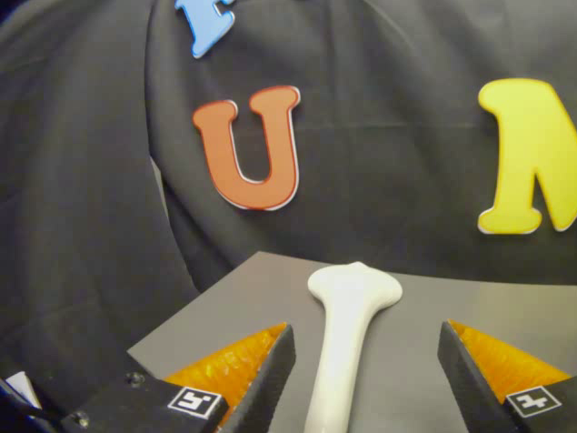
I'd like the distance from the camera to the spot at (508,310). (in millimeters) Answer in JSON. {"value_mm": 236}
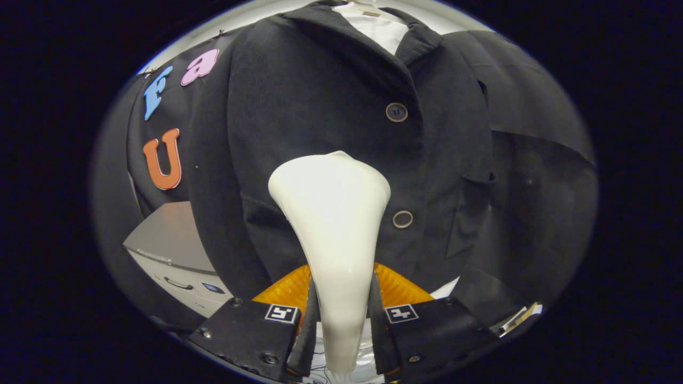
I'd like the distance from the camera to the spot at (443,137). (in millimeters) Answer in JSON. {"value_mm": 160}
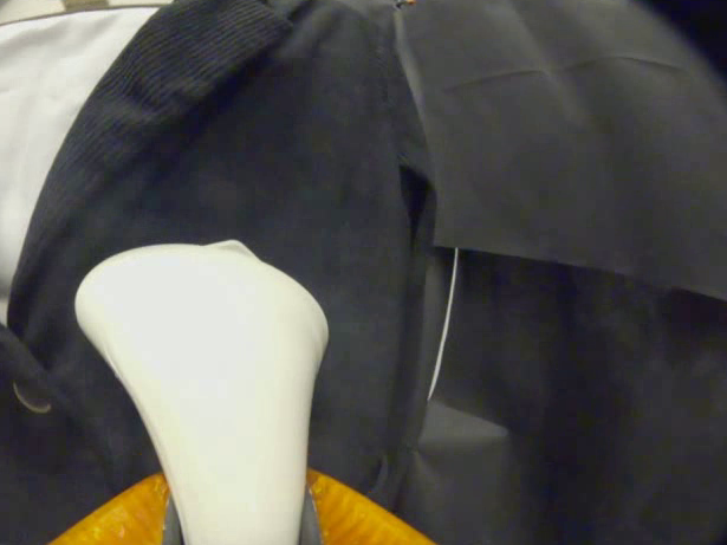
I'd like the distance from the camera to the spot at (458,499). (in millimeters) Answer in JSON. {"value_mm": 699}
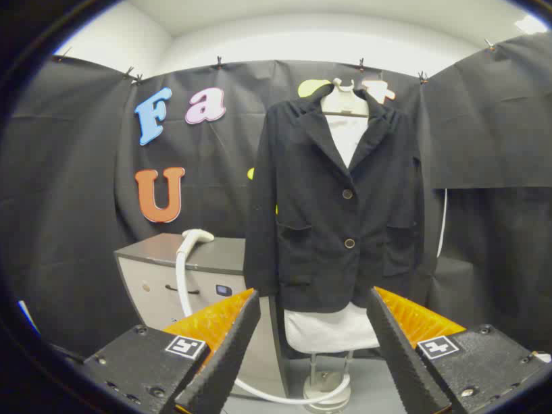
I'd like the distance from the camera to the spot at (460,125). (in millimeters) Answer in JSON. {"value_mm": 626}
